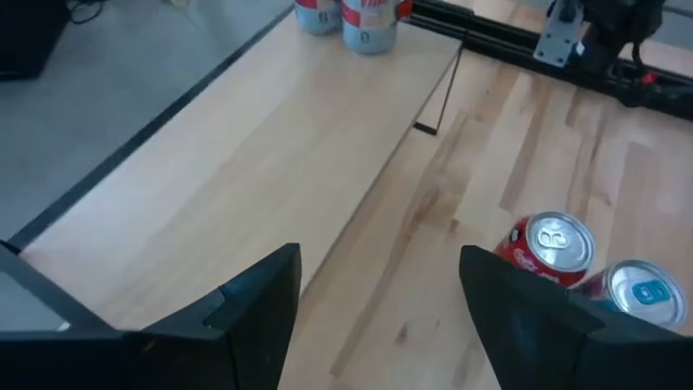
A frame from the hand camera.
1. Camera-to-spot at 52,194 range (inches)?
56.8 inches
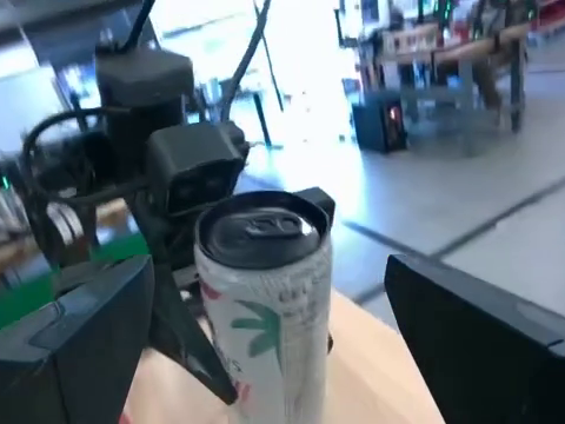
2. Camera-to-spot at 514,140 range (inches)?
121.7 inches
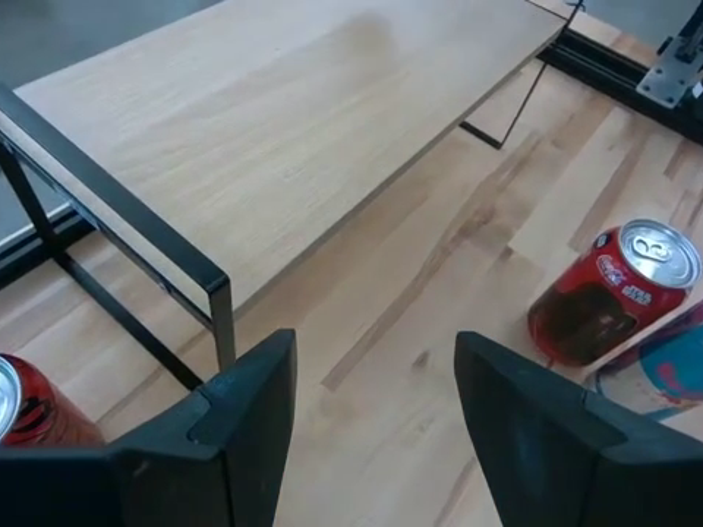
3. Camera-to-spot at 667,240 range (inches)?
12.4 inches
